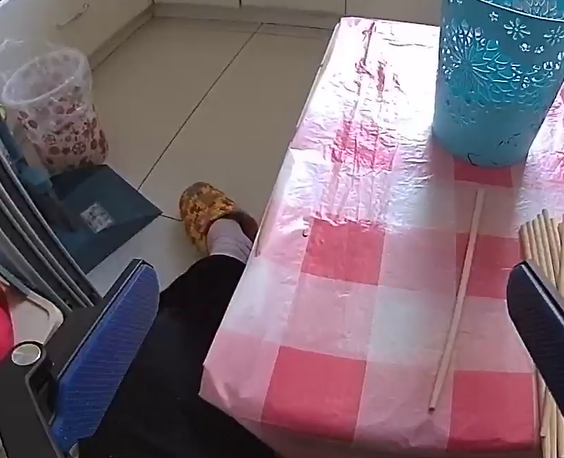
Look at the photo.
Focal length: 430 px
What's the z-distance of the point at [81, 321] from the camera? Measure in cm. Roughly is fine. Answer: approx. 9 cm
Does the point at [427, 386] or the point at [283, 295] sit farther from the camera? Answer: the point at [283, 295]
The point at [458, 238] from the point at [363, 111], distance? Measure in cm. Roughly is fine. Answer: approx. 17 cm
what's the real distance the point at [290, 413] to the point at [427, 386]
Measure in cm. Roughly is fine. Answer: approx. 8 cm
What depth would a depth sensor at the camera report for the point at [374, 130]? Measure in cm. Roughly is fine. Answer: approx. 39 cm
How far are the point at [81, 321] and the point at [283, 295] from each other? Measure in cm. Roughly is fine. Answer: approx. 21 cm
I'd like the distance from the camera to the point at [290, 413]. Measure in cm. Roughly is fine. Answer: approx. 24 cm
